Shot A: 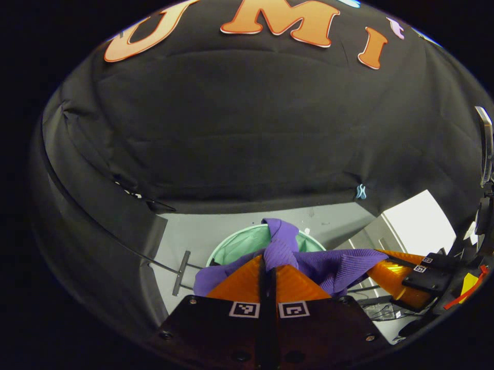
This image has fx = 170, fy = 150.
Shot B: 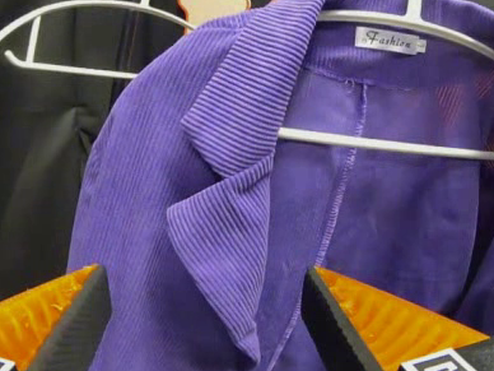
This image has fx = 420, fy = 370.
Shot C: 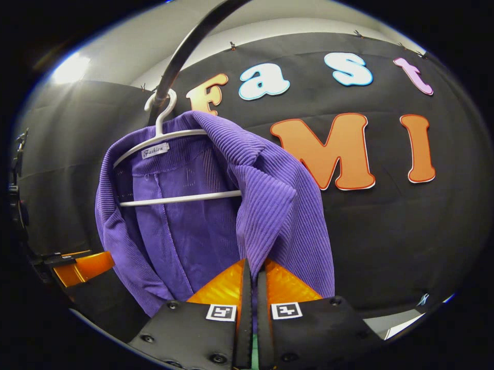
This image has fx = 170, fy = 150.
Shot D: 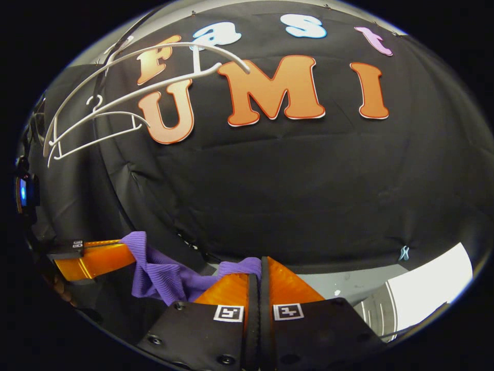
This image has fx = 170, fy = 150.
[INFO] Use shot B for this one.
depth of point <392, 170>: 32.7 cm
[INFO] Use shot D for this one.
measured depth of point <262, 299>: 7.2 cm
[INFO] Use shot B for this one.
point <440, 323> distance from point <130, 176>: 20.9 cm
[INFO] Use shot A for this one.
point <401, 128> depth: 48.2 cm
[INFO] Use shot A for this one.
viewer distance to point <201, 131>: 51.5 cm
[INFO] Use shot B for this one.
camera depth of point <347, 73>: 27.5 cm
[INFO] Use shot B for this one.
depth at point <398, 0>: 25.0 cm
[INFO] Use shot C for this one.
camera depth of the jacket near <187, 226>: 22.0 cm
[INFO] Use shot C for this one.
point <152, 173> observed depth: 22.8 cm
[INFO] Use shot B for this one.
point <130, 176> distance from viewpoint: 25.7 cm
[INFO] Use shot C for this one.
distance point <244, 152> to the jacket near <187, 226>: 15.2 cm
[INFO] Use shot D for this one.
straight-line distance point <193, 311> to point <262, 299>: 3.8 cm
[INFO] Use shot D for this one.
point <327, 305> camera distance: 5.4 cm
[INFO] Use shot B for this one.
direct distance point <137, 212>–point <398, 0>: 25.1 cm
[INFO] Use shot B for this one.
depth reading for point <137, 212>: 26.3 cm
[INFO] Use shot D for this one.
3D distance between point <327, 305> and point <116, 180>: 77.9 cm
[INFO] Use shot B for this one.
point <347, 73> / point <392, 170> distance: 10.6 cm
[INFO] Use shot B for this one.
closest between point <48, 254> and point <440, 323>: Point <440, 323>
